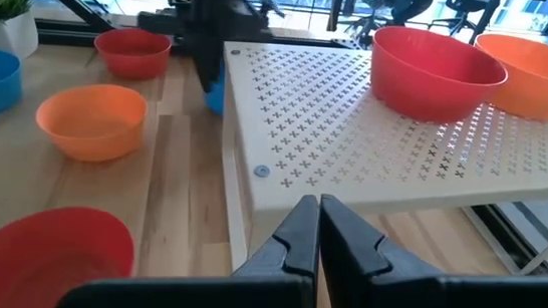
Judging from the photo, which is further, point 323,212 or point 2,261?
point 2,261

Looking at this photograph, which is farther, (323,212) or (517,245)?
(517,245)

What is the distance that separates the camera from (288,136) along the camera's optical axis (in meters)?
0.230

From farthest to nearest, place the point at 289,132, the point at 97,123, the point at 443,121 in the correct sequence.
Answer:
1. the point at 97,123
2. the point at 443,121
3. the point at 289,132

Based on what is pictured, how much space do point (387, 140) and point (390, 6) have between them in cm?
308.6

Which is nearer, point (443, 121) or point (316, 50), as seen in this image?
point (443, 121)

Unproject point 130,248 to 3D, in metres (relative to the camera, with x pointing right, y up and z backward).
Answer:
(-0.117, -0.077, -0.273)

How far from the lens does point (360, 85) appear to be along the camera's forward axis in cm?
30.7

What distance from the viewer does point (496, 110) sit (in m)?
0.302

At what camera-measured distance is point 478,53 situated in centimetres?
29.3

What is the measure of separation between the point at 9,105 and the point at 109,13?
0.374 metres

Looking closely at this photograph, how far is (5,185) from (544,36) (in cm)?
547.1

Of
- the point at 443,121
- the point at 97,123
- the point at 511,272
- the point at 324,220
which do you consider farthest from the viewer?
the point at 97,123

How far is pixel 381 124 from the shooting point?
0.259 metres

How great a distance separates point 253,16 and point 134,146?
217mm

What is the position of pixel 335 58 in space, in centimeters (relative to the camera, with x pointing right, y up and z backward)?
(6.7, 10.2, -34.7)

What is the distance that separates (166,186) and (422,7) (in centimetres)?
312.5

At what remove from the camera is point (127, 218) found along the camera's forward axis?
342 millimetres

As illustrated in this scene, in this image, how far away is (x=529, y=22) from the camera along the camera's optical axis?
3.896 m

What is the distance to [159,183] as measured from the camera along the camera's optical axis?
0.384 metres

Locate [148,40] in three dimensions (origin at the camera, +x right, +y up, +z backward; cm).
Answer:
(-22.5, 20.3, -59.2)

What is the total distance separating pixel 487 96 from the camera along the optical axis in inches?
9.53

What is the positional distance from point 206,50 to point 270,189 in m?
0.296
